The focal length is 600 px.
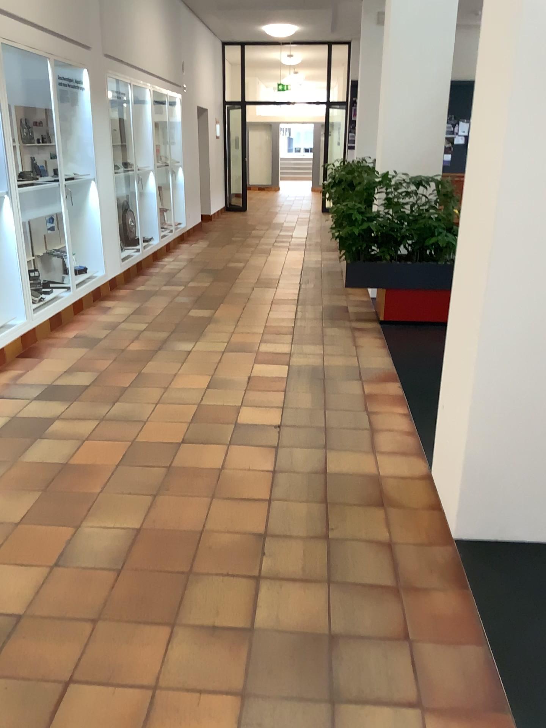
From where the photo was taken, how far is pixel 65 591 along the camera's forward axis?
2.11m

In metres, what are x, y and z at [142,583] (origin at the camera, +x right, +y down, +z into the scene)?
(-0.46, 0.81, 2.16)

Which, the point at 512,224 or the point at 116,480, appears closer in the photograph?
the point at 512,224

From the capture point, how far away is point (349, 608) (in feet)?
6.77

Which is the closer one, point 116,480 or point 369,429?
point 116,480

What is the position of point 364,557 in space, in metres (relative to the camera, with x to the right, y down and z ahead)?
(0.35, 0.77, 2.32)

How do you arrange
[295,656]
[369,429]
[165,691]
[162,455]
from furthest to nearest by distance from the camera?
[369,429], [162,455], [295,656], [165,691]

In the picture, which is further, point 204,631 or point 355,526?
point 355,526

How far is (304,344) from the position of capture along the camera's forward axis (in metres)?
4.78

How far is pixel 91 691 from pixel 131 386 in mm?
2385

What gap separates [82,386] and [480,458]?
2.63 m

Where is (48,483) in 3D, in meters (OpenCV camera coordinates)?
(-1.03, 0.59, 2.79)

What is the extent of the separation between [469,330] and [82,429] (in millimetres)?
2136

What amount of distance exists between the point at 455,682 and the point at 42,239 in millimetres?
4245

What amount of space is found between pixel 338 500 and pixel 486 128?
5.31 ft

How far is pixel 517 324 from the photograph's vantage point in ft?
6.72

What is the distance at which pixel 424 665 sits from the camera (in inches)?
72.5

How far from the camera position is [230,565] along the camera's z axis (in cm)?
226

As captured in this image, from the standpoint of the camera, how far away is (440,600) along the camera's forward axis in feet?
6.95

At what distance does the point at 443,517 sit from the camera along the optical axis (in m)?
2.50

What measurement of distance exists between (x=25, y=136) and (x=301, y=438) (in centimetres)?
302

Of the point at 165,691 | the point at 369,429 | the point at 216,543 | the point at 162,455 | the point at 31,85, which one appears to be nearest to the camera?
the point at 165,691

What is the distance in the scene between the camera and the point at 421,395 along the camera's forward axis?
393 cm
